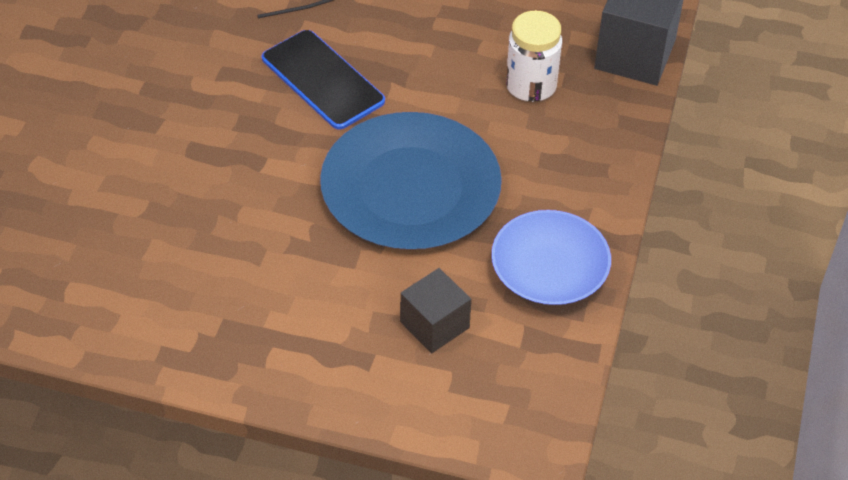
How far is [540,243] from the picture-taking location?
1678 millimetres

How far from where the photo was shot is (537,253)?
1.670 metres

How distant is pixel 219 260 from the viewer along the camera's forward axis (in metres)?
1.663

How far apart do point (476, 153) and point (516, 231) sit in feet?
0.403

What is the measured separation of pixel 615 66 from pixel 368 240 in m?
0.392

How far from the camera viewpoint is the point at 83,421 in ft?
8.134

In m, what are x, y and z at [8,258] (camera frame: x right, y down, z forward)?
(-0.444, 0.020, 1.660)

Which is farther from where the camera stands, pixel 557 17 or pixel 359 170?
pixel 557 17

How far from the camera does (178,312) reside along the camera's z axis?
1619 mm

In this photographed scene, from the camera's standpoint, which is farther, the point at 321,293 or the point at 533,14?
the point at 533,14

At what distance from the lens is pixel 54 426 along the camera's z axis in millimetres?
2473

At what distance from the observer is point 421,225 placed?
5.547ft

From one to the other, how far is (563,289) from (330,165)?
299 millimetres

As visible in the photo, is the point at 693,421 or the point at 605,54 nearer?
the point at 605,54

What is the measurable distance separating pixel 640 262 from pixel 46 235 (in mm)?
1285

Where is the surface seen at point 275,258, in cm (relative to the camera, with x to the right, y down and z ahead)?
(-15.9, 2.0, 166.6)

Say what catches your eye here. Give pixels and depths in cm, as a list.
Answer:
- block [435,310]: 156.2 cm
- jar [534,56]: 175.3 cm

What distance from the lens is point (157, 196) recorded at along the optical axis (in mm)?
1717
